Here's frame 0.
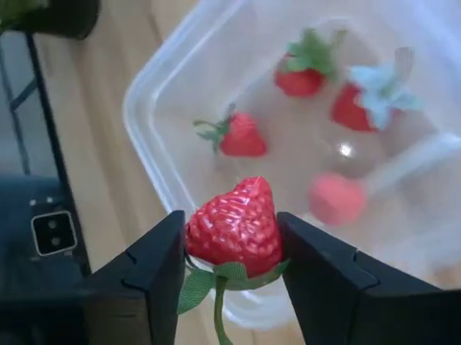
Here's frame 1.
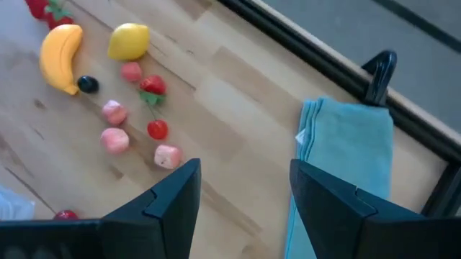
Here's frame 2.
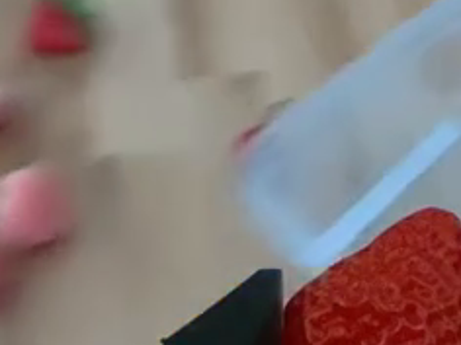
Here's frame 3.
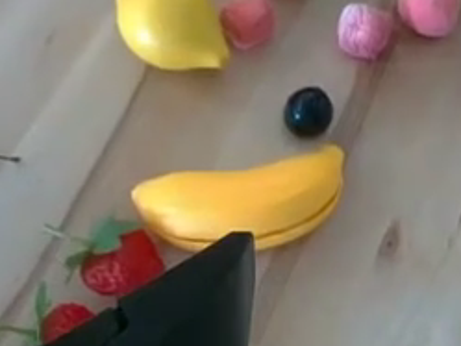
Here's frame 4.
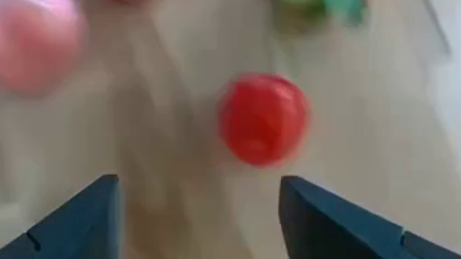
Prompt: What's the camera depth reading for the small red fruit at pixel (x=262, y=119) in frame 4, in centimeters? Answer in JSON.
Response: {"answer_cm": 11.9}

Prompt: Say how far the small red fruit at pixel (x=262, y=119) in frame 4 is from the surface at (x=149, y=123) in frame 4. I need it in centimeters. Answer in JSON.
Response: {"answer_cm": 3.3}

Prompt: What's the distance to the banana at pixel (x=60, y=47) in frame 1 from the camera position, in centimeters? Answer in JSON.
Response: {"answer_cm": 30.1}

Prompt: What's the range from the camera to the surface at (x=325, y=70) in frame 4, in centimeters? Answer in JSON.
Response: {"answer_cm": 14.6}

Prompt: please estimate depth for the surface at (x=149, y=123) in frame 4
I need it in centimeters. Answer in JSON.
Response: {"answer_cm": 12.9}

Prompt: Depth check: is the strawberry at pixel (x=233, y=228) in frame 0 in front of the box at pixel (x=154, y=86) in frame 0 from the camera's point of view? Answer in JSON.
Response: {"answer": true}

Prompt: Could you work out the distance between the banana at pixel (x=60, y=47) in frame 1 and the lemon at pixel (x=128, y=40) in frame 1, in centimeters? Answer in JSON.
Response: {"answer_cm": 9.2}

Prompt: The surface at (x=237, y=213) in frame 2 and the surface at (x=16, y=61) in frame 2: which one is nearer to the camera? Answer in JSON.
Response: {"answer": "surface at (x=237, y=213) in frame 2"}

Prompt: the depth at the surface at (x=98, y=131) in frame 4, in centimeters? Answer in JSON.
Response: {"answer_cm": 12.5}

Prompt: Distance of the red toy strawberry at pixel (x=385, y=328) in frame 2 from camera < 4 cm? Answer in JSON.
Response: {"answer": false}

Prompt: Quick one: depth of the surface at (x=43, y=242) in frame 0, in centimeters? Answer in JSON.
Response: {"answer_cm": 31.1}

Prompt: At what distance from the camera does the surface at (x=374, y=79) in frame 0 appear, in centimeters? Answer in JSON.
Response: {"answer_cm": 17.3}

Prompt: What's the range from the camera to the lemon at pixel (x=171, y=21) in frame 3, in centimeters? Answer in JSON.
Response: {"answer_cm": 28.1}

